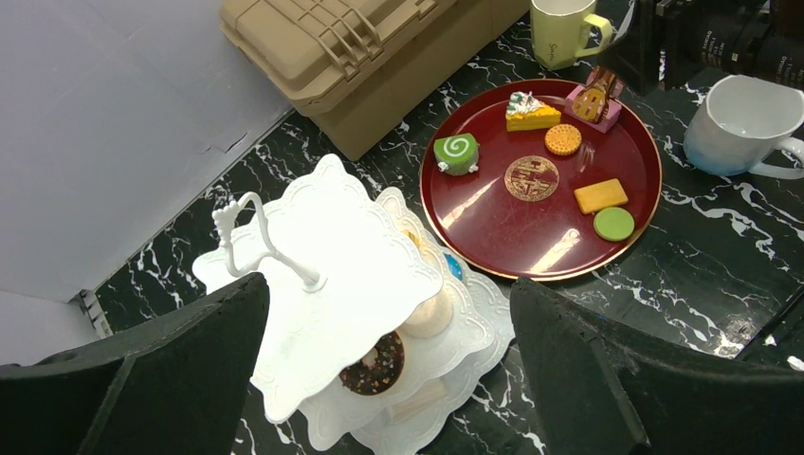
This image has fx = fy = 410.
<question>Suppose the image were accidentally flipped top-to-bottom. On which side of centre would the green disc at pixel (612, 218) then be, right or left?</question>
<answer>right</answer>
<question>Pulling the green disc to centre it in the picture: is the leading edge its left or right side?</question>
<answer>left</answer>
